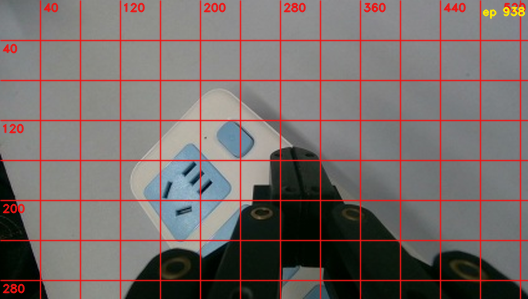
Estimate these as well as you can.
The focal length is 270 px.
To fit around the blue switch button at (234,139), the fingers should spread 11 mm.
